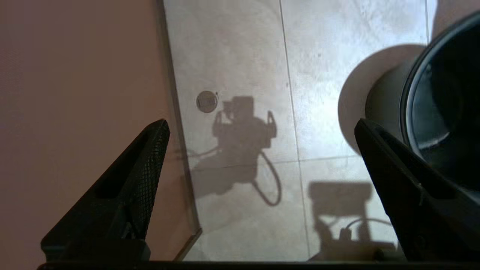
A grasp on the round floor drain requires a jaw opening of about 58 mm.
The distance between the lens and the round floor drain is 659 mm.
